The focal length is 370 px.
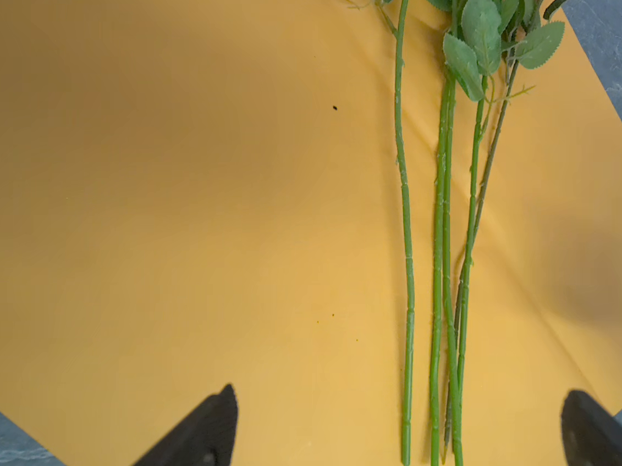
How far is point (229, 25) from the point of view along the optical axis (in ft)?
0.829

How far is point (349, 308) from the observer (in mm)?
265

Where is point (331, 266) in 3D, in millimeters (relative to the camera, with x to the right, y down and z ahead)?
(17, 21, 263)

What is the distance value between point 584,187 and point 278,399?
37.1 centimetres

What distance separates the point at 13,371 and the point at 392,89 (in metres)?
0.274

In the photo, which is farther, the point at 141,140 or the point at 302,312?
the point at 302,312

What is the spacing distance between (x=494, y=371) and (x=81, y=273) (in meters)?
0.298

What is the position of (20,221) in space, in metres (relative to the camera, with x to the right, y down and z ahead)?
(-0.137, -0.007, 0.216)

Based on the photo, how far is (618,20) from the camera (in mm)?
415

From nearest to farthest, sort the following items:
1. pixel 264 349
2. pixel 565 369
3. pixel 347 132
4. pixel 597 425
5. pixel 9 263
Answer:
pixel 597 425, pixel 9 263, pixel 264 349, pixel 347 132, pixel 565 369

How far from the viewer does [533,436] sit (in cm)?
31.0

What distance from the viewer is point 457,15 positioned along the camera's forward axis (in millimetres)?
287

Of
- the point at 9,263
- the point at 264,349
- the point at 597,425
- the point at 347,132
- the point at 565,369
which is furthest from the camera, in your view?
the point at 565,369

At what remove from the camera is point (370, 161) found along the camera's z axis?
0.278m

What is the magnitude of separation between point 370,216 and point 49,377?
0.194m

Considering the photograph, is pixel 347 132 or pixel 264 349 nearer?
pixel 264 349

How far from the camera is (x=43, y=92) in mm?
222

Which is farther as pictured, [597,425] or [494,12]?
[494,12]

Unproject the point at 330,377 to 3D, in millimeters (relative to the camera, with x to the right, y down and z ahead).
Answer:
(16, 90, 258)

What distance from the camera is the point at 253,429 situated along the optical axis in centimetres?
24.2

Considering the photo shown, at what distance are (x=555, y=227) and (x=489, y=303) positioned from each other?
0.117m

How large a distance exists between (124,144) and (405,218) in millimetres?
183

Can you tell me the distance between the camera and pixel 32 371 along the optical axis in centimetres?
21.5
